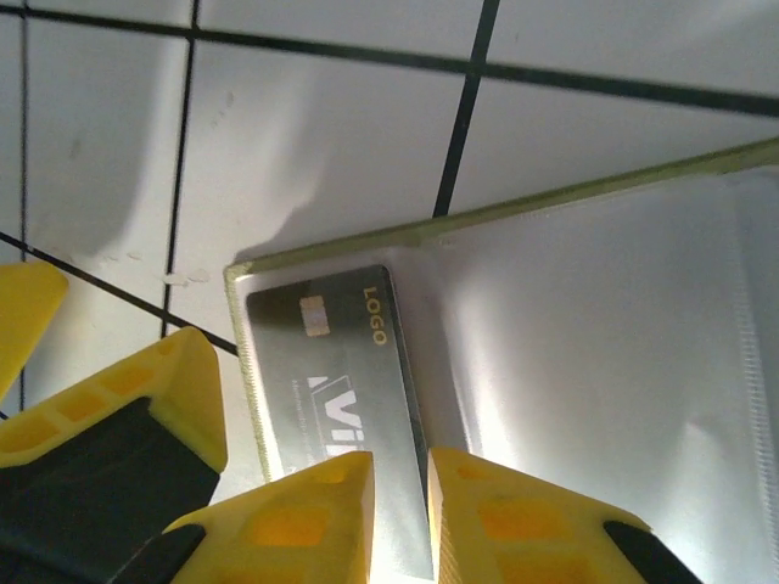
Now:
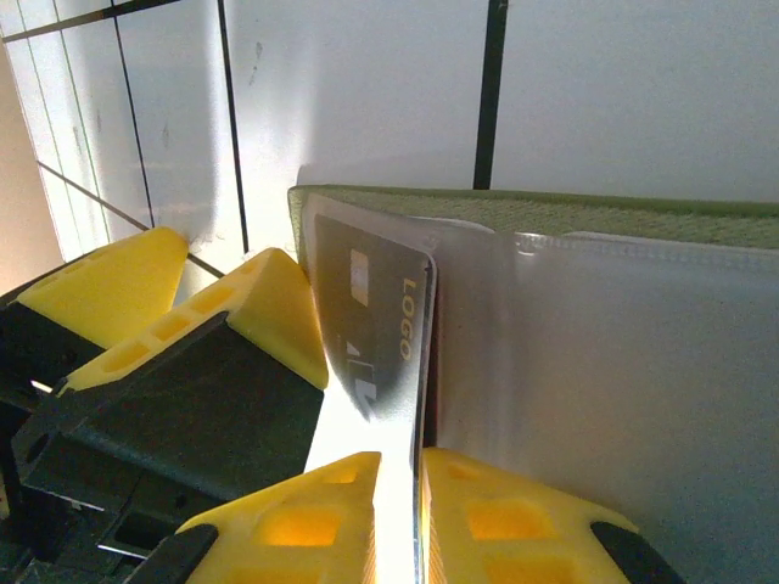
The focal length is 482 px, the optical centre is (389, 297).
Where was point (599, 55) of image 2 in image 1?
[527, 167]
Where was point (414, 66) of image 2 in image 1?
[389, 145]
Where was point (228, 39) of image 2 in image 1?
[192, 80]
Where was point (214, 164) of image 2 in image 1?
[143, 186]
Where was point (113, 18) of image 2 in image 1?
[21, 18]
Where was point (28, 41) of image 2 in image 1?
out of view
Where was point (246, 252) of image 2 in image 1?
[169, 274]
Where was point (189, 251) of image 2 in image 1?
[77, 267]
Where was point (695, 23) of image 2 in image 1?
[582, 163]
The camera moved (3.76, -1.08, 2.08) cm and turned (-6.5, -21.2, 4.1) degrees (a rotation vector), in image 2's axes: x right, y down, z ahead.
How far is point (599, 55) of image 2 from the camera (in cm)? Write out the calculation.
Same point in image 1: (527, 167)
Lens distortion: small
Corrected for the turn = (527, 167) rotated by (6.5, 21.2, -4.1) degrees = (752, 52)
Disparity in x = 752 − 599 = 153 px
Pixels from centre = 752 − 389 = 363 px
Depth = (focal length × move right − pixels from centre × move ahead) / disparity = (482 × 3.76 − 363 × 2.08) / 153 = (1812.32 − 755.04) / 153 = 1057.28 / 153 = 6.9 cm
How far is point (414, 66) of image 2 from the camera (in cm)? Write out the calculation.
Same point in image 1: (389, 145)
Lens distortion: small
Corrected for the turn = (389, 145) rotated by (6.5, 21.2, -4.1) degrees = (566, 62)
Disparity in x = 566 − 414 = 152 px
Pixels from centre = 566 − 389 = 177 px
Depth = (focal length × move right − pixels from centre × move ahead) / disparity = (482 × 3.76 − 177 × 2.08) / 152 = (1812.32 − 368.16) / 152 = 1444.16 / 152 = 9.5 cm
